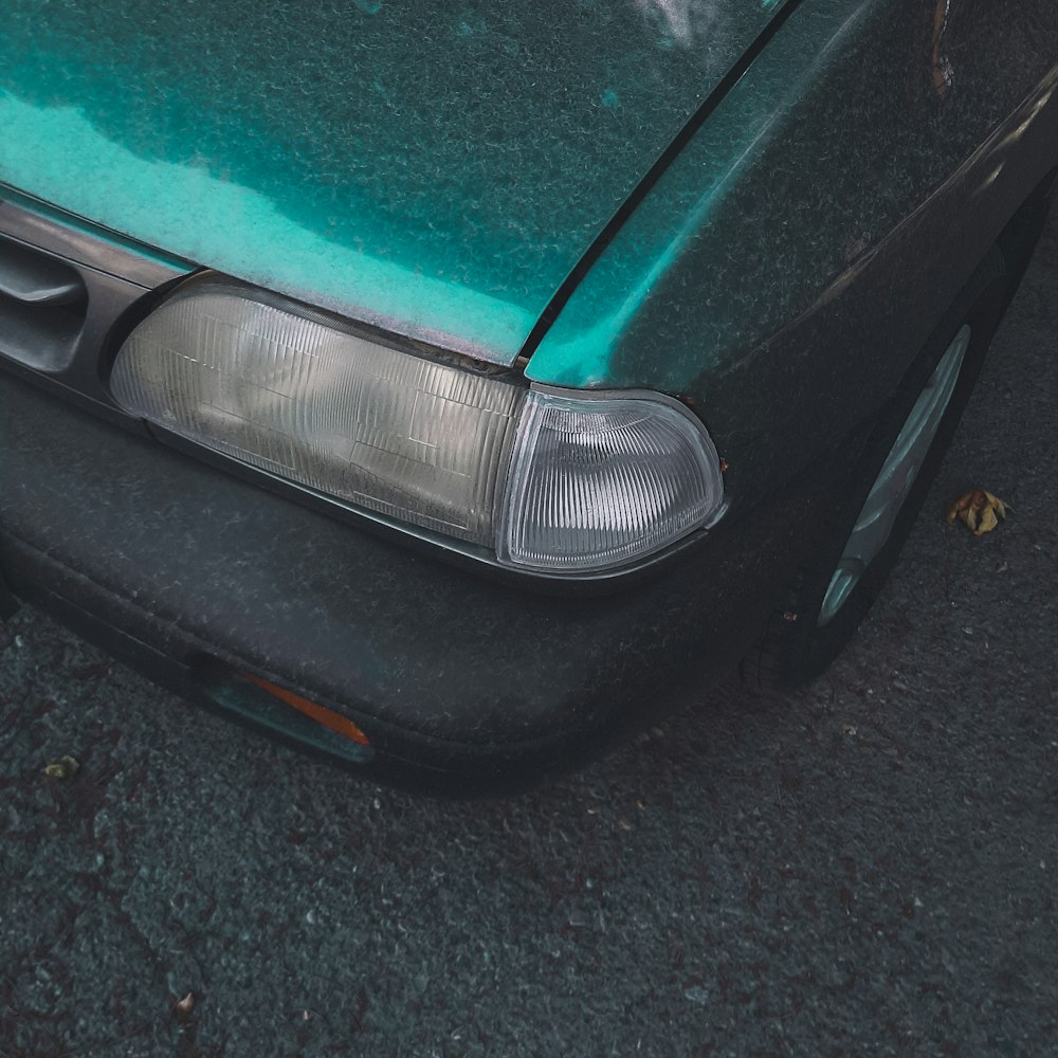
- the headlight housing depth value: 140 cm.
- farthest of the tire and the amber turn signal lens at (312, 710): The tire.
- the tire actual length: 56 cm.
